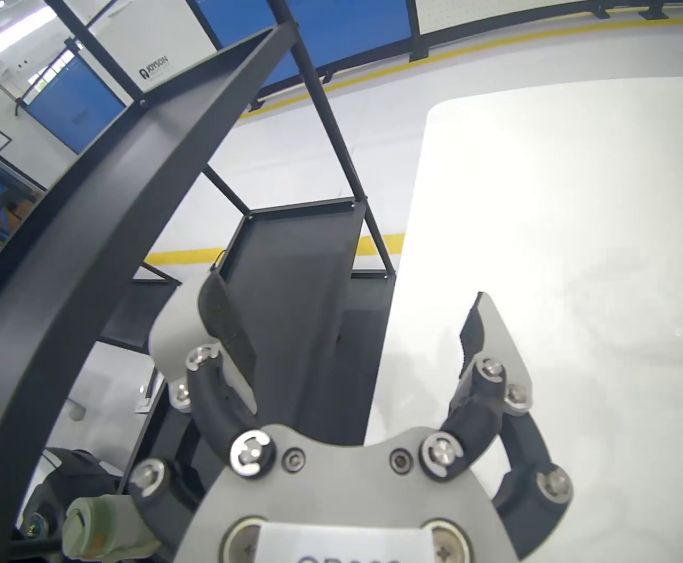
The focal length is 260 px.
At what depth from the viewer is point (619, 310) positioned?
0.551ft

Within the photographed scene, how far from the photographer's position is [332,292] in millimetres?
522

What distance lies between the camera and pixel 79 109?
222.2 cm

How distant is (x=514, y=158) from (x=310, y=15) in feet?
7.22

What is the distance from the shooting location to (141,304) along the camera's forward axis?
3.847 feet

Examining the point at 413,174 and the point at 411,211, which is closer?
the point at 411,211

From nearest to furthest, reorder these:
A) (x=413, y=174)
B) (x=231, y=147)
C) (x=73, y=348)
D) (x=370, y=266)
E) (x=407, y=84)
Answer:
(x=73, y=348)
(x=370, y=266)
(x=413, y=174)
(x=407, y=84)
(x=231, y=147)

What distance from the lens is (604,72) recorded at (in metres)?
1.09

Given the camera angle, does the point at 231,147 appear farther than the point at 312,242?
Yes

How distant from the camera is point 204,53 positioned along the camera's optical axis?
72.53 inches

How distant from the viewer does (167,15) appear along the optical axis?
1.63 metres

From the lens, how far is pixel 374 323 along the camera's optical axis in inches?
32.96

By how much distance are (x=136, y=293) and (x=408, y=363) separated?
1506 millimetres

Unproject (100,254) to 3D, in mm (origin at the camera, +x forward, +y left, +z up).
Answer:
(156, 161, 18)

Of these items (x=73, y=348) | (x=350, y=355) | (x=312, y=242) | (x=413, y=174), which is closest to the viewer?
(x=73, y=348)

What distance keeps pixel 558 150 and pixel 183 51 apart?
274.1 centimetres

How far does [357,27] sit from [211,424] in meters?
2.39

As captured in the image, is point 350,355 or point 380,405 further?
point 350,355

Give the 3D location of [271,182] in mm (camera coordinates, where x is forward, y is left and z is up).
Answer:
(1522, 457, 601)

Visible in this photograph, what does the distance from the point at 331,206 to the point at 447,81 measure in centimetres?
144.5

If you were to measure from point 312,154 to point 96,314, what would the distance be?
1.59m

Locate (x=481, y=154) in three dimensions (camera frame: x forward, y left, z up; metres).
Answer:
(0.280, -0.149, 0.143)

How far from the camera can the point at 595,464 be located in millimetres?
134
